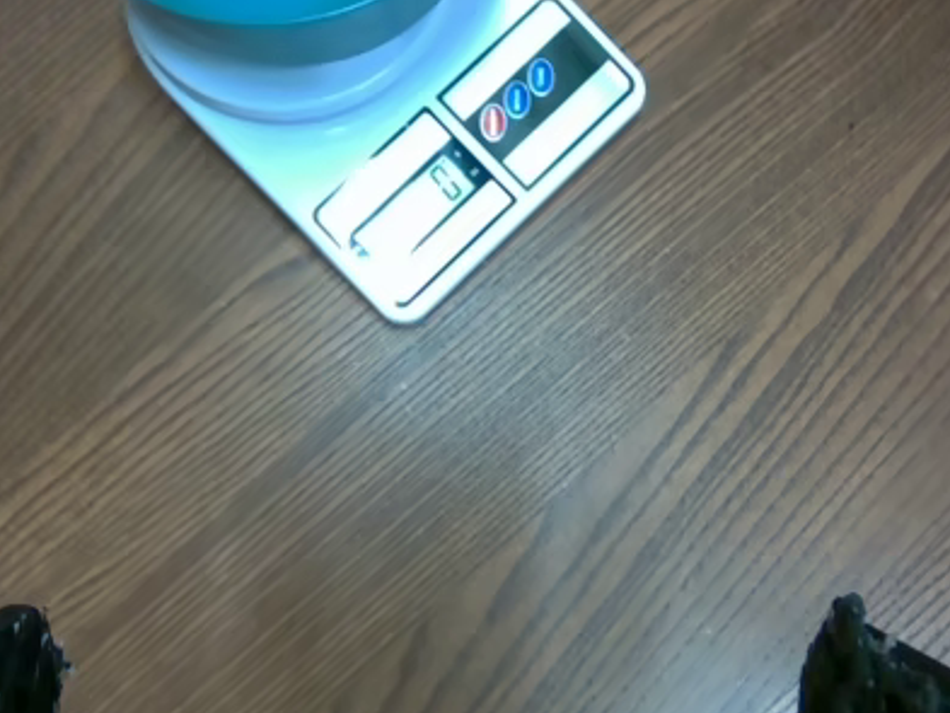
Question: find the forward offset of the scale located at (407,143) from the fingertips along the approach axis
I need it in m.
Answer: Approx. 0.269 m.

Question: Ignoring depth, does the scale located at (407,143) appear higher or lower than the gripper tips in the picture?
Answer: Higher.

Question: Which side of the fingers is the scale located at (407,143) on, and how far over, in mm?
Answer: Left by 14 mm.

